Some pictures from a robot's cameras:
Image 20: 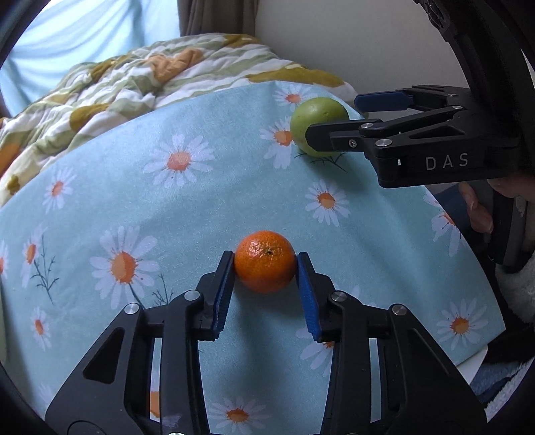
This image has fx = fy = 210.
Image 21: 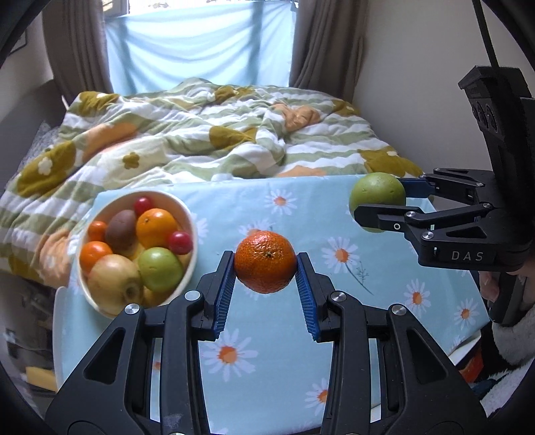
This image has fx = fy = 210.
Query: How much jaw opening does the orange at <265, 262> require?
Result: 0.03 meters
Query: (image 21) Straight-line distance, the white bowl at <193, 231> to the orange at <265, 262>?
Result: 0.18 meters
